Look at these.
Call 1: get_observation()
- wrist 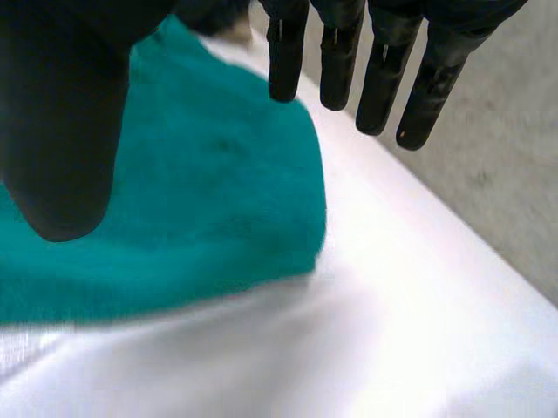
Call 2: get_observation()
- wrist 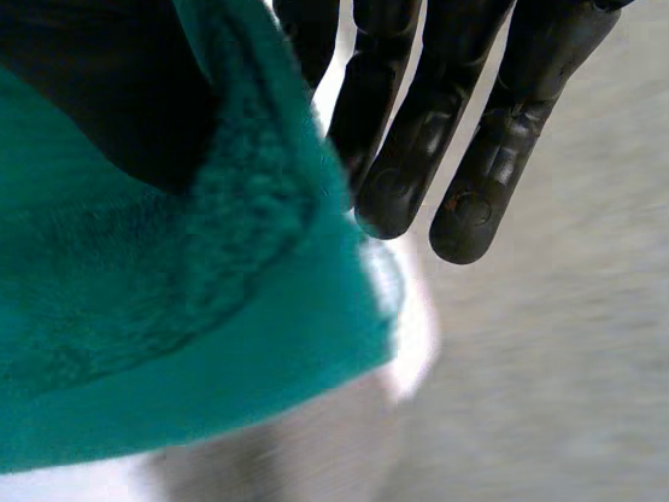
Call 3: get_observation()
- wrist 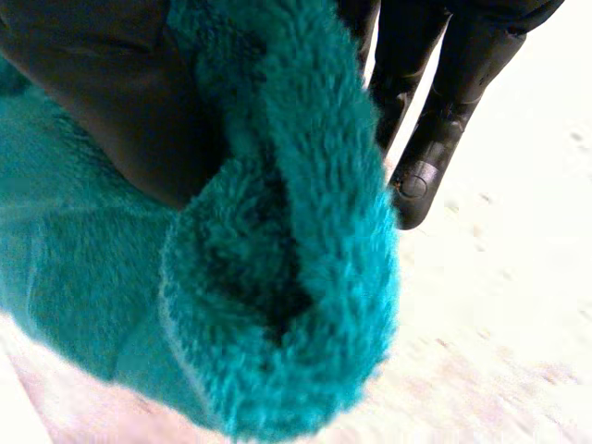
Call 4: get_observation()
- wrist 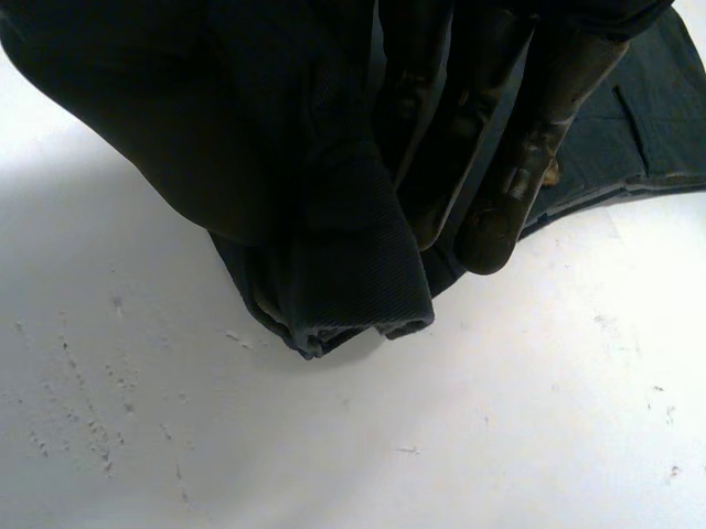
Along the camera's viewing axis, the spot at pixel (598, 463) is 168 millimetres out.
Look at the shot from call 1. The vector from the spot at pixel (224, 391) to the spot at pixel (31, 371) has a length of 92 millimetres.
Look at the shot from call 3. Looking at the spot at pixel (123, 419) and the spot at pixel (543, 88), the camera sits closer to the spot at pixel (123, 419).
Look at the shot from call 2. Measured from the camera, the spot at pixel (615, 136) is 519 millimetres away.
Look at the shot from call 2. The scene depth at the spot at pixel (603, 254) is 559 millimetres.
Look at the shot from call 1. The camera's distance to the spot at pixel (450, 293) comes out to 378 millimetres.
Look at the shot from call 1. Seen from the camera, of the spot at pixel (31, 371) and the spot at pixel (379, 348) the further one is the spot at pixel (379, 348).
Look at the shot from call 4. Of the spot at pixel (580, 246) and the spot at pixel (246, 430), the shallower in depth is the spot at pixel (246, 430).
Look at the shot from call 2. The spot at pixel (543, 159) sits 557 millimetres from the camera.
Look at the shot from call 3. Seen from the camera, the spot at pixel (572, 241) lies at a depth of 528 millimetres.
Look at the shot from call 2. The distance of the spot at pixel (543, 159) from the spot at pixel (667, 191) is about 127 millimetres.
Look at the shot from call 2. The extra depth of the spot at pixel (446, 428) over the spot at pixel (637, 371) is 154 millimetres.
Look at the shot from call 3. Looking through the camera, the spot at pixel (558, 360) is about 491 millimetres away.
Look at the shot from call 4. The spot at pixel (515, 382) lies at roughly 162 millimetres from the camera.
